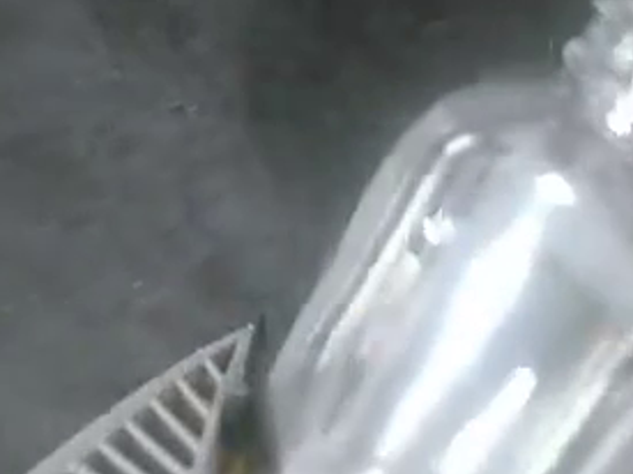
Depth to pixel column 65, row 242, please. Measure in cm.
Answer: Approximately 16.2 centimetres
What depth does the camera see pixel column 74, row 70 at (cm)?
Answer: Approximately 15.1 centimetres
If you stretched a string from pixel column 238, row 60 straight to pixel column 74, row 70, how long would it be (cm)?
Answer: Approximately 2.4 centimetres
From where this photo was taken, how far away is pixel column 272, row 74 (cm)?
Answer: Approximately 14.5 centimetres
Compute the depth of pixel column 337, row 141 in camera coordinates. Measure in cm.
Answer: Approximately 14.6 centimetres
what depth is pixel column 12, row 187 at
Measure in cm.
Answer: Approximately 16.0 centimetres
